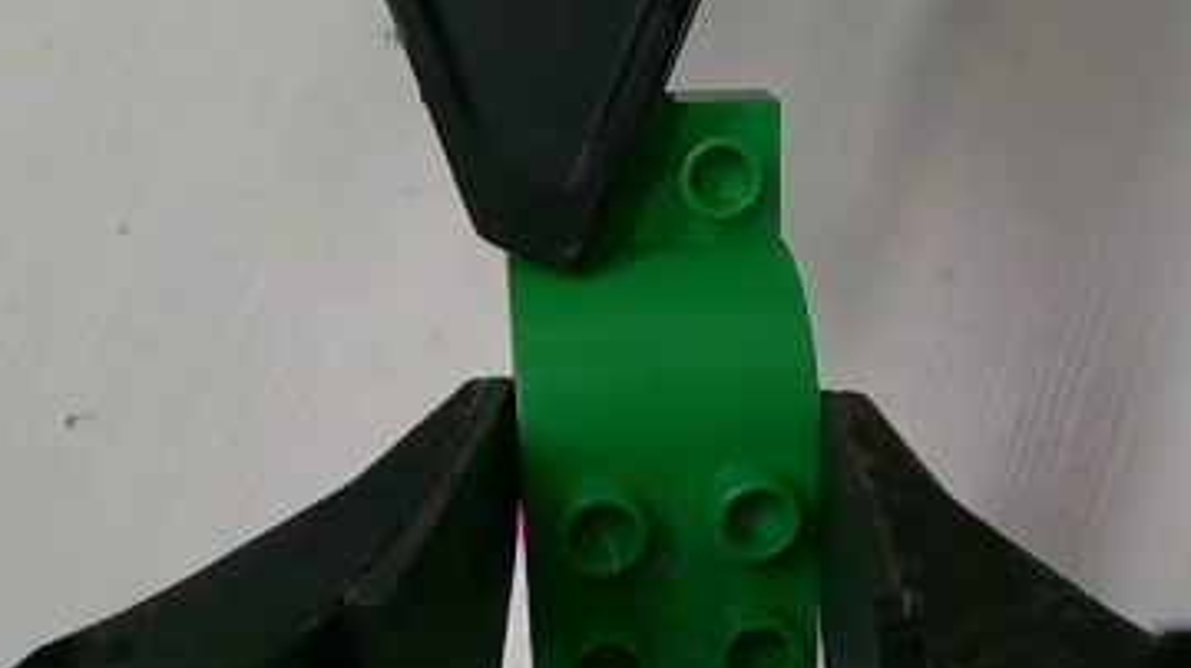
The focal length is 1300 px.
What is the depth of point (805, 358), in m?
0.136
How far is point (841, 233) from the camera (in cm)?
36.5
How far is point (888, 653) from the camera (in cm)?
8.1
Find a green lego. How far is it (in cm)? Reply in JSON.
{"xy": [663, 362], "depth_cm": 13.5}
